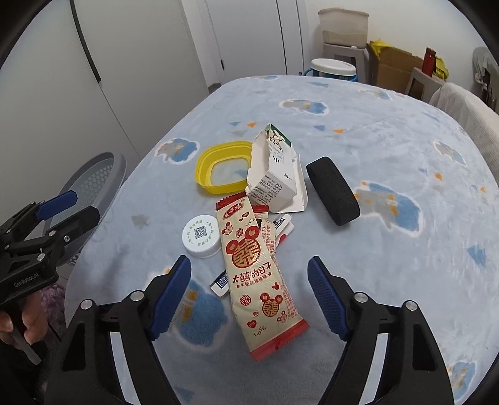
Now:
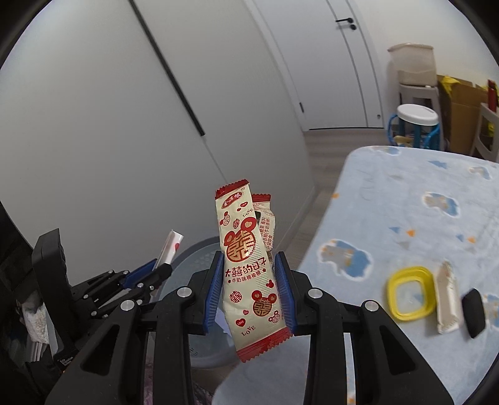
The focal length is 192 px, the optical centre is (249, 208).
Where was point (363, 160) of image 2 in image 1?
[234, 85]
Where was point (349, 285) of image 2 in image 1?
[171, 168]
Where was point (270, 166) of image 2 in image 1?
[165, 108]
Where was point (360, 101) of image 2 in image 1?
[282, 59]
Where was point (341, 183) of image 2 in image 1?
[202, 102]
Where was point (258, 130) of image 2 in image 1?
[154, 76]
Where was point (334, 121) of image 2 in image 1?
hidden
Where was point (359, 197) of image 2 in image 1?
[212, 108]
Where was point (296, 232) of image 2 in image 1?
hidden
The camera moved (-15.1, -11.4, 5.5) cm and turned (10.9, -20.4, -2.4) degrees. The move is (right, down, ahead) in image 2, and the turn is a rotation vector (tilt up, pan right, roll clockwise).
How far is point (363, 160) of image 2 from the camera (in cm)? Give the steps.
In image 1: (234, 85)
Lens distortion: too large to triangulate
Depth ≈ 40.7 cm
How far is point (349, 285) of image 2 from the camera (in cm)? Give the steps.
In image 1: (171, 168)
Lens distortion: too large to triangulate
Depth ≈ 22.2 cm
